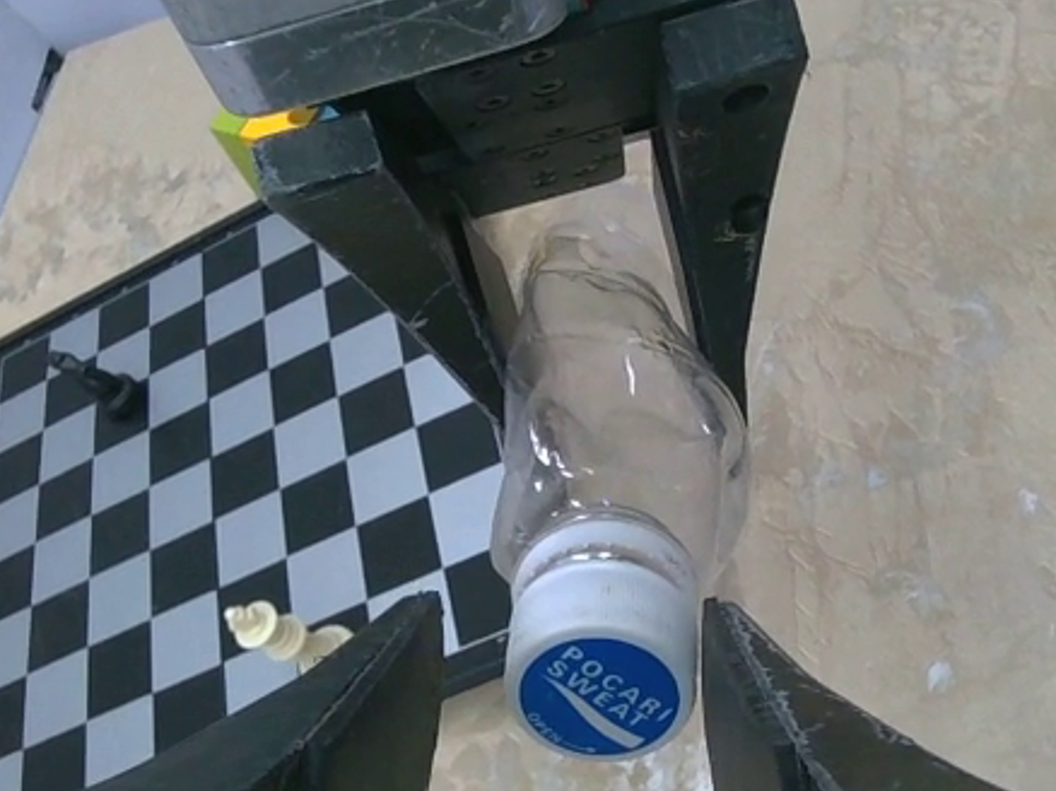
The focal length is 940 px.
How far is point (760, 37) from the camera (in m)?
0.143
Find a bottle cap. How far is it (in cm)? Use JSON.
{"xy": [601, 633], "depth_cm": 13.7}
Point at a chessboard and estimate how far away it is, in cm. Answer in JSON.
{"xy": [302, 464], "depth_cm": 42.6}
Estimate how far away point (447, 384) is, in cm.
41.7
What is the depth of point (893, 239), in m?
0.396
